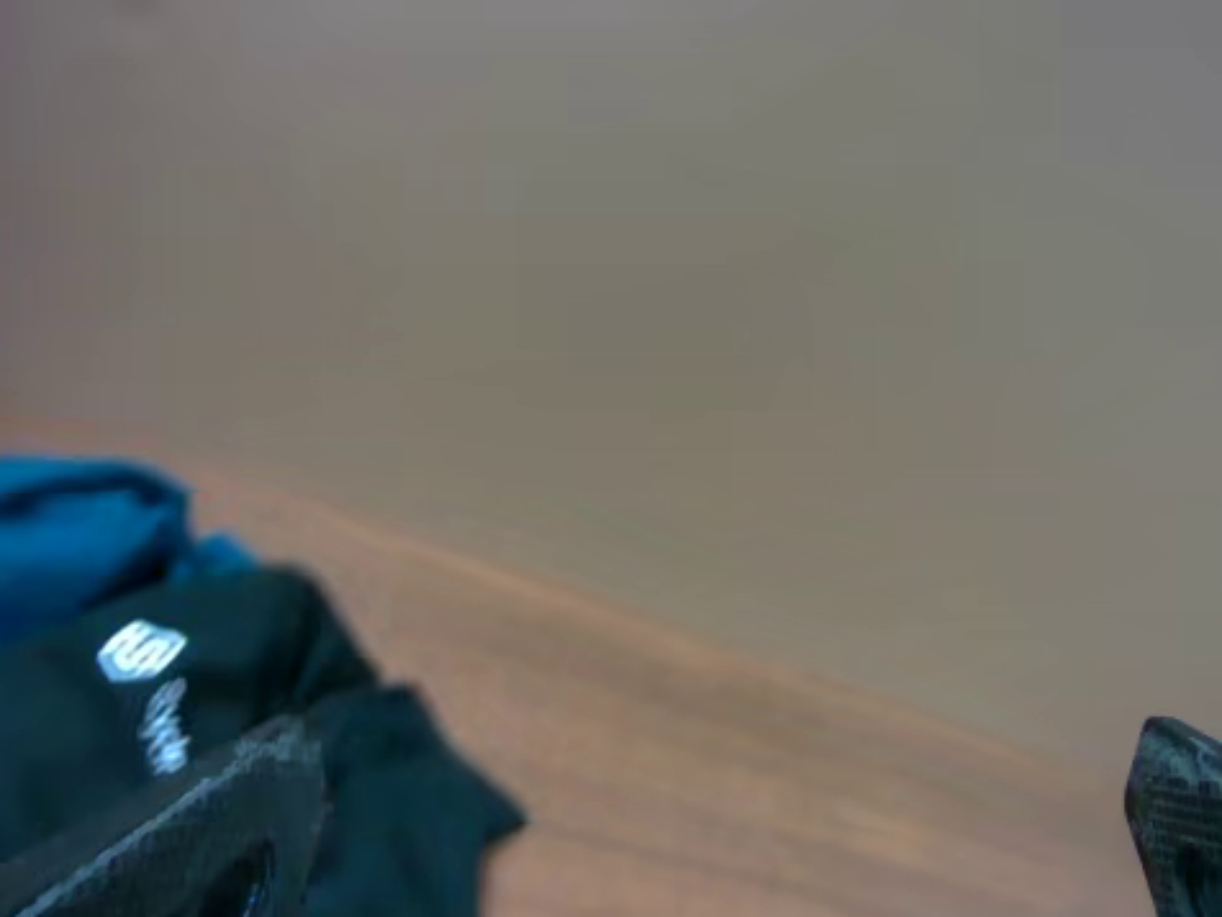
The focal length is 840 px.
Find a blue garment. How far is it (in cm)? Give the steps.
Position in the image: (44, 535)
Edge pixels: (28, 459), (79, 613)
Size in pixels = √((79 - 28)² + (613 - 459)²) = 162 px
Real size ≈ 6.5 cm
Distance = focal length × real size / size in pixels = 840 × 6.5 / 162 = 33.7 cm
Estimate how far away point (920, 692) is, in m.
0.679
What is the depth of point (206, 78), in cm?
49.9
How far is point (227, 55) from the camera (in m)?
0.494
